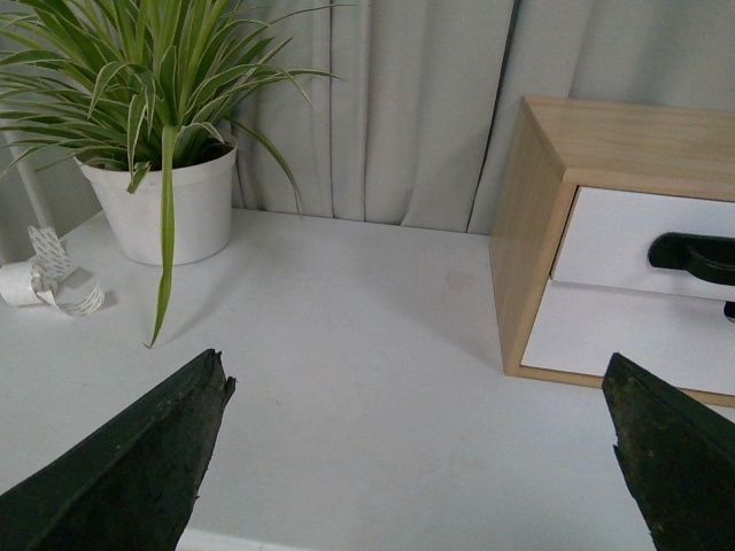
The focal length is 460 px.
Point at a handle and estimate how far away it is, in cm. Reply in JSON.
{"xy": [705, 257], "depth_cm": 31.9}
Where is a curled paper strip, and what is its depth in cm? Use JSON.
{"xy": [29, 281], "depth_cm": 47.4}
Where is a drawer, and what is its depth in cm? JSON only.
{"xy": [613, 226], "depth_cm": 33.4}
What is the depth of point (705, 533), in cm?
7.3
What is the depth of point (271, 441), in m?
0.369
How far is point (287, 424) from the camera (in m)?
0.384
